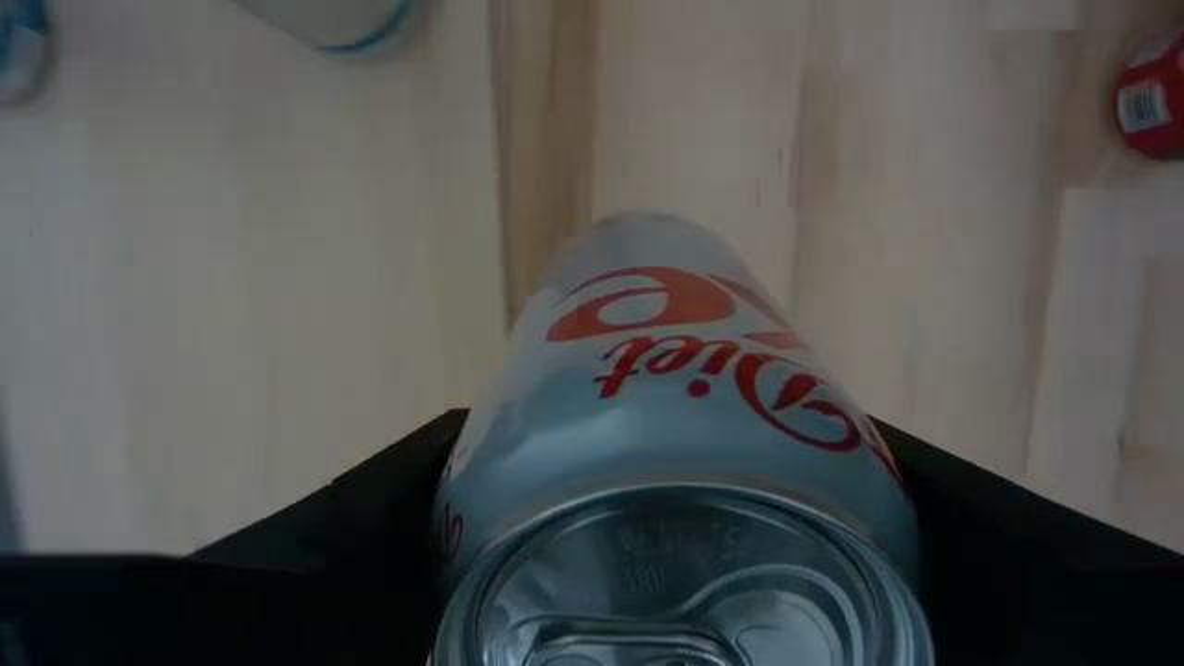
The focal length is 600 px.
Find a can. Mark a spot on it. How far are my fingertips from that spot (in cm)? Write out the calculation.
Where the fingertips would meet: at (651, 443), depth ≈ 11.0 cm
Can: at (1149, 91), depth ≈ 28.2 cm
Forward = object depth - fingertip depth = 28.2 - 11.0 = 17.2 cm
Right of the fingertips ≈ 25.3 cm
Down from the fingertips ≈ -13.6 cm
Straight-line distance = √(forward² + right² + down²) = √(17.2² + 25.3² + (-13.6)²) = 33.5 cm
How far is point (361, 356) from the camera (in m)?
0.204
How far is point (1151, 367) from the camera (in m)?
0.321
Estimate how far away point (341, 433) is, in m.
0.208
